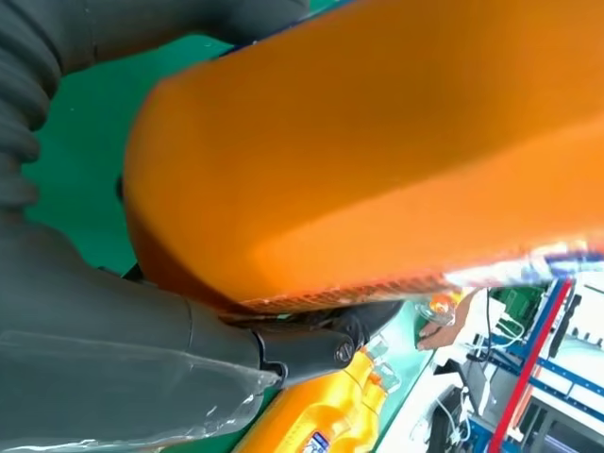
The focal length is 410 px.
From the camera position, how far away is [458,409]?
1087 mm

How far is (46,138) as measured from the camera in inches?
7.86

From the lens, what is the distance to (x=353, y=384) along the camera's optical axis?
411mm

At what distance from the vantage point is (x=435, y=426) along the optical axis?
1092 millimetres

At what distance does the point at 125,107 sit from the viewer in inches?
8.87

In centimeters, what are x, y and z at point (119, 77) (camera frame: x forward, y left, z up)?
(21.9, 9.7, 7.9)

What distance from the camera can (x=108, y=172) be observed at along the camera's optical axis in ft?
0.742

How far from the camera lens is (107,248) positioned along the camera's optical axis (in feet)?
0.778

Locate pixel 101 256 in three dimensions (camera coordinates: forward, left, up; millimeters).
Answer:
(235, 115, -17)

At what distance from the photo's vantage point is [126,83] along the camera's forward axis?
8.76 inches
